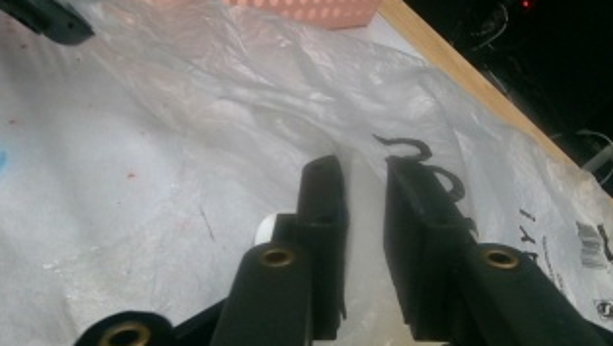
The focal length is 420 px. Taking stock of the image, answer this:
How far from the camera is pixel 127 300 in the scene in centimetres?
20.2

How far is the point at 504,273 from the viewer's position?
65 mm

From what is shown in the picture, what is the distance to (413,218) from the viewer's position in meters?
0.081

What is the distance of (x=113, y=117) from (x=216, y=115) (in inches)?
2.45

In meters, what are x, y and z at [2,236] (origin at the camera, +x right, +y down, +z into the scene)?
(-0.143, 0.030, 0.206)

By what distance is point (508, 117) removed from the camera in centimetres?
44.5

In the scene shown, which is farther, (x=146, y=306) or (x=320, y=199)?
(x=146, y=306)

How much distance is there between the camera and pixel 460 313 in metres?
0.073

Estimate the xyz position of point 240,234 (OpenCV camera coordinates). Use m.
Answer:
(-0.037, 0.035, 0.241)

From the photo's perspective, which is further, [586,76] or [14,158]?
[586,76]

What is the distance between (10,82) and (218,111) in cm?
12.3

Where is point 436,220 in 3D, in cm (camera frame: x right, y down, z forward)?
(2.4, 0.9, 7.6)

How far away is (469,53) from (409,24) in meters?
1.417

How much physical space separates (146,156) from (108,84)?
6.6cm

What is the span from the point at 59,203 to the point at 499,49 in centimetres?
195.7

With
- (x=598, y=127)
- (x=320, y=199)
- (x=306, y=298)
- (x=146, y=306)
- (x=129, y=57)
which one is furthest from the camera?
(x=598, y=127)

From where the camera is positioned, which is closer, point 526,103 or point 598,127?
point 598,127

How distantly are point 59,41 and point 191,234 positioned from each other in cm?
12.2

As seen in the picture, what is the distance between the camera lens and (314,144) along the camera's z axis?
0.941ft

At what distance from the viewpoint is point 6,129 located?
9.55 inches

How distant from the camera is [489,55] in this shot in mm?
1828

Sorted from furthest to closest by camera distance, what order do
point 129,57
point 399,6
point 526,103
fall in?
1. point 526,103
2. point 399,6
3. point 129,57

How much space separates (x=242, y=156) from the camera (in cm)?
27.6
